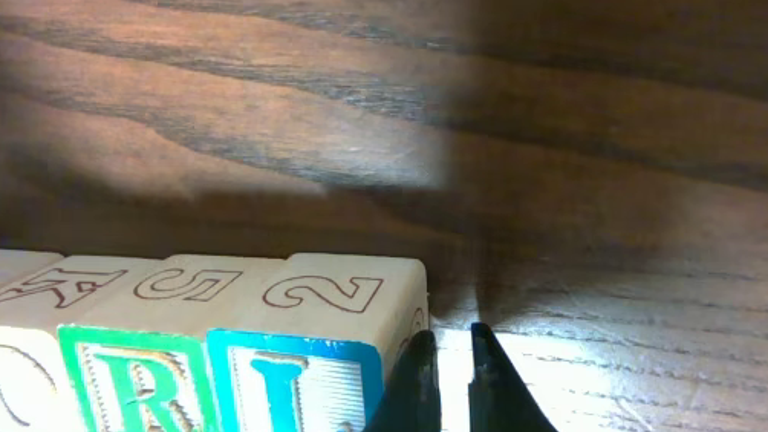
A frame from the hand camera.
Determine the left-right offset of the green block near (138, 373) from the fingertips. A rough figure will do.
Probably 2 in to the left.

